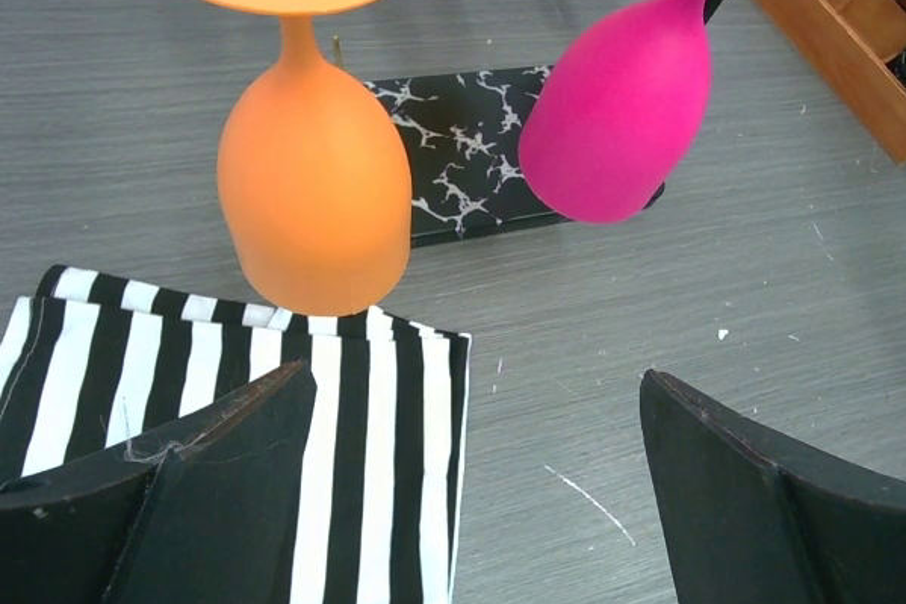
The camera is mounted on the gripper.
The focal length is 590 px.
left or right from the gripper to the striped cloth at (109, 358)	left
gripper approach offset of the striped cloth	12.1 centimetres
